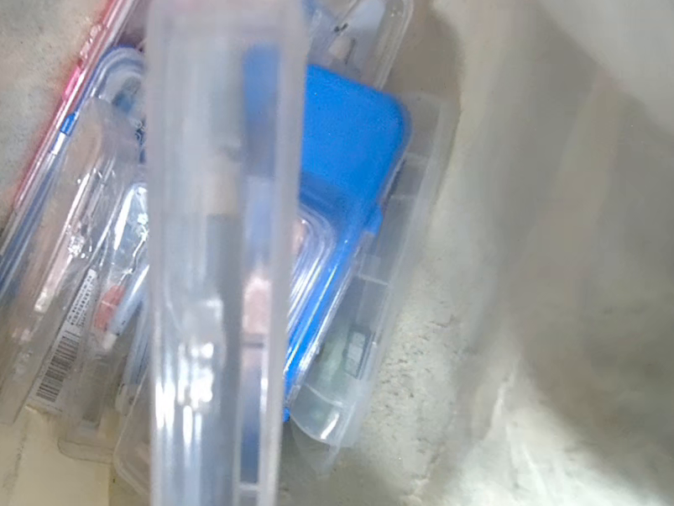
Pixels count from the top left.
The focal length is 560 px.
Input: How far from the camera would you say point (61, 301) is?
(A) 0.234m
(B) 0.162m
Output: A
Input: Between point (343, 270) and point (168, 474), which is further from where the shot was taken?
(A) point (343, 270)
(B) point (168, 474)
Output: A
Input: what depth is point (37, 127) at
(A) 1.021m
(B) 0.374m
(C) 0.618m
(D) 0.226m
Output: D
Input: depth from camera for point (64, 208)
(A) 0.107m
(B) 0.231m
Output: B
